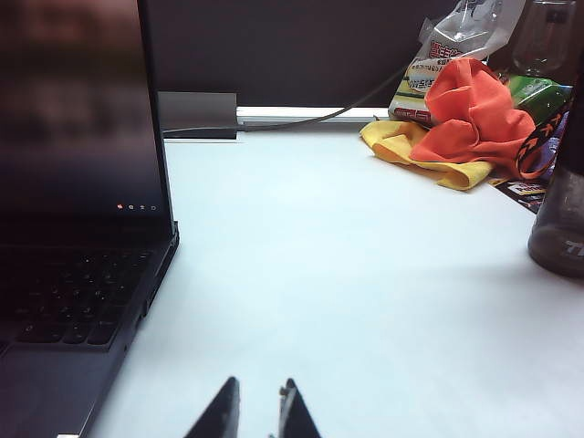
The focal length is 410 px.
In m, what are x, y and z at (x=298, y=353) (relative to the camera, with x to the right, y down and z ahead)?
(0.001, 0.096, 0.292)

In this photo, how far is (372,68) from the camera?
78.0 centimetres

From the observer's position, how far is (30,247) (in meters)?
0.361

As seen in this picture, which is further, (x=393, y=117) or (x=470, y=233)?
(x=393, y=117)

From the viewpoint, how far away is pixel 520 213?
0.496 m

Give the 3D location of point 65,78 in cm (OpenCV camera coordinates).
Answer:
(-17.7, -10.6, 31.9)

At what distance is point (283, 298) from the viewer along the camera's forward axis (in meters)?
0.344

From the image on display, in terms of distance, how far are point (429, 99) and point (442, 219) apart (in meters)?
0.232

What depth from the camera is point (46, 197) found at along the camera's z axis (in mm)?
367

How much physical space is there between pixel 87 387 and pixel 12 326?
8.5cm

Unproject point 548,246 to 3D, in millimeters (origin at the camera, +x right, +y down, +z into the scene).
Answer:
(237, 27, 392)

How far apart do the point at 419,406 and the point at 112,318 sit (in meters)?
0.212

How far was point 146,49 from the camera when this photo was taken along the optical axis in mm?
311

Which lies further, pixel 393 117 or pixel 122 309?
pixel 393 117

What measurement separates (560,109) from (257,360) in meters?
0.513

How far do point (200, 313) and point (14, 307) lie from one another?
0.130 m

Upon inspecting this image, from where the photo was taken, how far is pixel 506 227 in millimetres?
463

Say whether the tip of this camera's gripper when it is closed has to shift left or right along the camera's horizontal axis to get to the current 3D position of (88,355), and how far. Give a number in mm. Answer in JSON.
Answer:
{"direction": "left", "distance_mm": 123}

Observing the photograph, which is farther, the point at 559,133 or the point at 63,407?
the point at 559,133

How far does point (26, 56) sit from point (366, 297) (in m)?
0.323

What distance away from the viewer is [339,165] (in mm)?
607

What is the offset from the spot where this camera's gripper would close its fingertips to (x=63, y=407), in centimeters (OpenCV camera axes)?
(-12.1, 6.8, 13.5)

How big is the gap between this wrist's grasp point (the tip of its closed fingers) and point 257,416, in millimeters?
173

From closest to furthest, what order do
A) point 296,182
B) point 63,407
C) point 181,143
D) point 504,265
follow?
point 63,407 → point 504,265 → point 296,182 → point 181,143

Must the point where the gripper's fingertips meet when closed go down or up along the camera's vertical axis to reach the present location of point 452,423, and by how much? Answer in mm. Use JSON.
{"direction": "down", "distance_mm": 86}

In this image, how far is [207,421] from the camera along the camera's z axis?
0.079 metres

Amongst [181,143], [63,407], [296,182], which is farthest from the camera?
[181,143]
